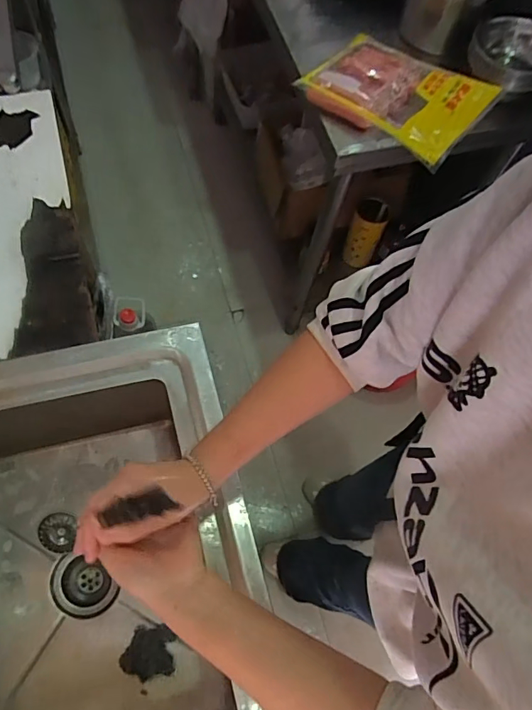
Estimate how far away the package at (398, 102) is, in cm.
84.7
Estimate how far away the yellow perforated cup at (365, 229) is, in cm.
138.1
